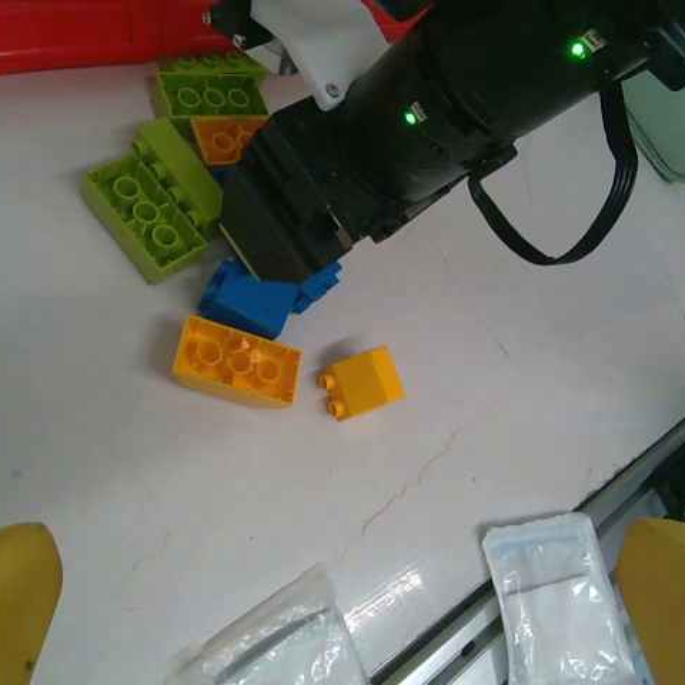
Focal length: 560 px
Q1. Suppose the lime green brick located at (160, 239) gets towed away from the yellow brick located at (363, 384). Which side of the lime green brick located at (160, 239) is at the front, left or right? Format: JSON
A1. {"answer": "left"}

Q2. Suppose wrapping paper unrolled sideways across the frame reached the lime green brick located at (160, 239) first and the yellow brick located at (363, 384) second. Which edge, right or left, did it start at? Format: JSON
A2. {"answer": "left"}

